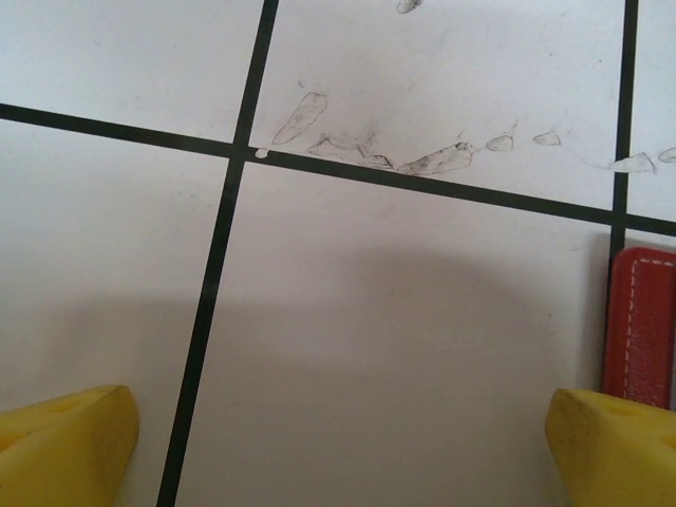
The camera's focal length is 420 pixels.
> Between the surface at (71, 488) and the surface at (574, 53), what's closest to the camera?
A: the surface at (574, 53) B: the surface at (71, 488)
B
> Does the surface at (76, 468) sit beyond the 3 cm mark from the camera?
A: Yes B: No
A
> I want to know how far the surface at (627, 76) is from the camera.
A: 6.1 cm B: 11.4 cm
B
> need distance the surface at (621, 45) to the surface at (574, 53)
1.4 cm.
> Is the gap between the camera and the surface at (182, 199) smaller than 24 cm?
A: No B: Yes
B
